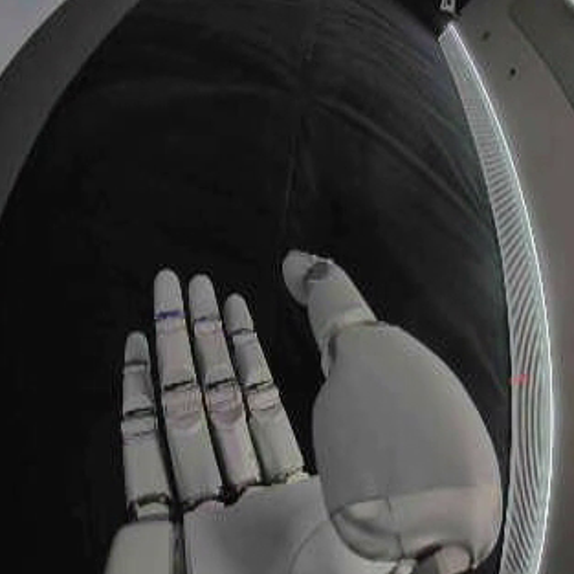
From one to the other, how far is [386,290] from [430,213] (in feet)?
1.586

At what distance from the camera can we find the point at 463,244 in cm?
107.3

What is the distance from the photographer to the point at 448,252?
3.282 ft

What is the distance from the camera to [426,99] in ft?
4.521

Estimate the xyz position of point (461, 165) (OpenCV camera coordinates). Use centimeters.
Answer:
(110.4, -67.9, 131.5)

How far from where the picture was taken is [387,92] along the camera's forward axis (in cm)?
117.7

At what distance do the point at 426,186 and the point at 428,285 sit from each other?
44.6 cm

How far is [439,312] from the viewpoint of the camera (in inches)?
34.52

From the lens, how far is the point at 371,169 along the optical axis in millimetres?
935

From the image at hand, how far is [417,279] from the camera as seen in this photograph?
2.871 ft

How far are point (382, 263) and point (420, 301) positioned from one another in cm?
20.7

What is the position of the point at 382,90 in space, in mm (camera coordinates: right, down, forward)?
(492, -879, 1159)

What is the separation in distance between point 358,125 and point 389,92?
18.24 inches

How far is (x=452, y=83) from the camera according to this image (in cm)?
180.9

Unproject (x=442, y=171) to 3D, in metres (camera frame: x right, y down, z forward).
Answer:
(0.851, -0.552, 1.179)

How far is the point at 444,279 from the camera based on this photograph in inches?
37.12

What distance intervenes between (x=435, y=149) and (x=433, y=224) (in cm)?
50.1

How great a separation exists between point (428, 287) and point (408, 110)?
890 millimetres
